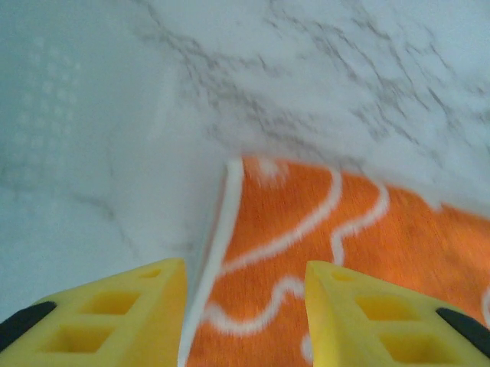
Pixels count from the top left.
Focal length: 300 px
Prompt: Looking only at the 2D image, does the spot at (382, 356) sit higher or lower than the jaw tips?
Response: lower

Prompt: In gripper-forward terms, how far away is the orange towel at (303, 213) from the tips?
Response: roughly 4.8 cm

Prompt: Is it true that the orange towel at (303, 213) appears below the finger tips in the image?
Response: no

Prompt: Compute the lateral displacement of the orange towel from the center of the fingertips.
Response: right by 2.6 cm

